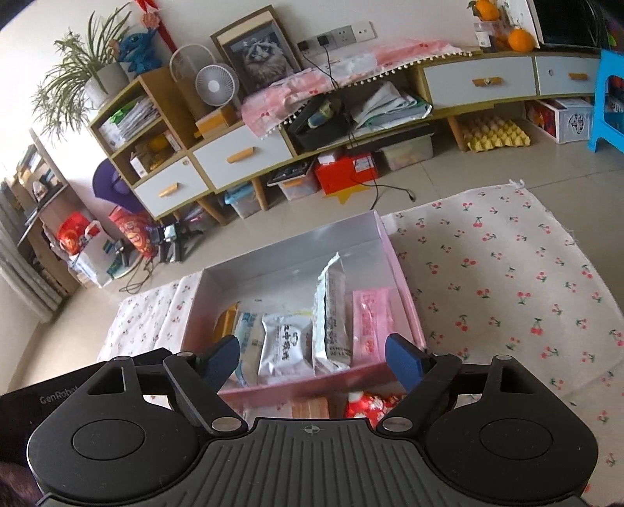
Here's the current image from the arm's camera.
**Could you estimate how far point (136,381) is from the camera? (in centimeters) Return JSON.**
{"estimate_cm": 6.8}

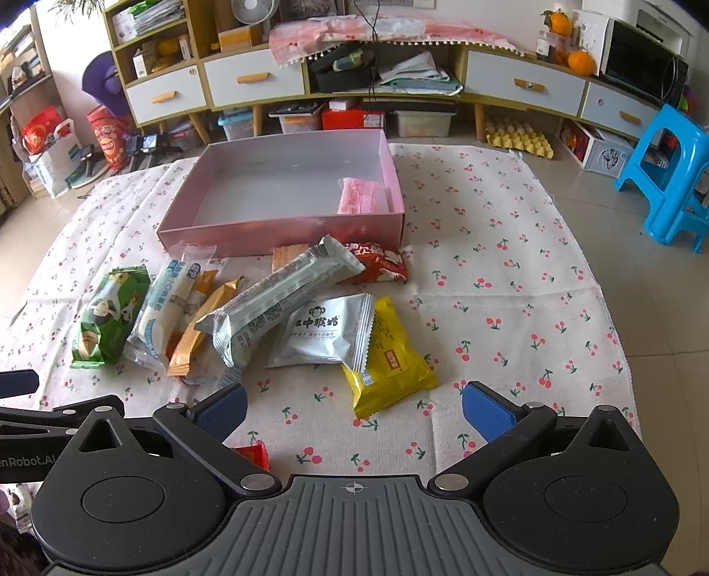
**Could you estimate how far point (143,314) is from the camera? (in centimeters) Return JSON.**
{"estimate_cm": 24.8}

